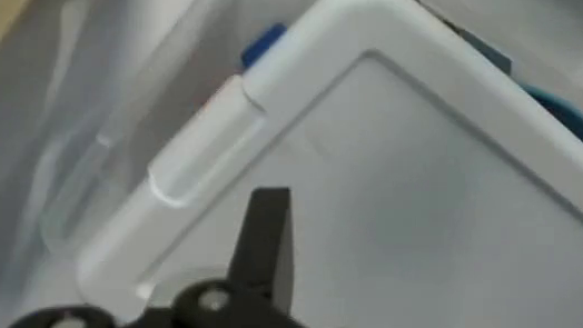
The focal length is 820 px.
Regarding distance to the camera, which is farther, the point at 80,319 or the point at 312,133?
the point at 312,133

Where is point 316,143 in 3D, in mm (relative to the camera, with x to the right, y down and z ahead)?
(11, -9, 355)

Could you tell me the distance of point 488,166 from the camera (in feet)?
1.207

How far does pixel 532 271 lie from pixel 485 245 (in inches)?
1.29

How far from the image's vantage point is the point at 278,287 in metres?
0.134

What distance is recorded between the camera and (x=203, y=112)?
34.6 centimetres

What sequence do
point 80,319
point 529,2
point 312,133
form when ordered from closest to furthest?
1. point 80,319
2. point 312,133
3. point 529,2

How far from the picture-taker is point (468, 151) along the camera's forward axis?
1.191 ft

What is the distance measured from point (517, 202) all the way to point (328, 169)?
0.308 feet

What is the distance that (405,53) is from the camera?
328mm

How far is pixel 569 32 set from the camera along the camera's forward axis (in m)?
0.461

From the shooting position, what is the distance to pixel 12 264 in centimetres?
53.2

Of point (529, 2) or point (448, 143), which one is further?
point (529, 2)

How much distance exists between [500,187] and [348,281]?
0.289ft

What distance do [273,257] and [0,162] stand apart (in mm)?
396

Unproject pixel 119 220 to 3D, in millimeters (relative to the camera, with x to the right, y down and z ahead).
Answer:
(-74, 24, 366)

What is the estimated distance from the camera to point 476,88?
340 mm

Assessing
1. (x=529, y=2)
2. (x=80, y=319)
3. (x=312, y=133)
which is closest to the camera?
(x=80, y=319)

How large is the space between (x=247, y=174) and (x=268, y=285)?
0.233 m

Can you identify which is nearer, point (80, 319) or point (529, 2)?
point (80, 319)

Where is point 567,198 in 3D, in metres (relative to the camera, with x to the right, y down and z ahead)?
(0.131, 0.016, 0.377)

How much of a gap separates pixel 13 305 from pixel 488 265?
0.314 metres

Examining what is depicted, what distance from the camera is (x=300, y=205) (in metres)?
0.375
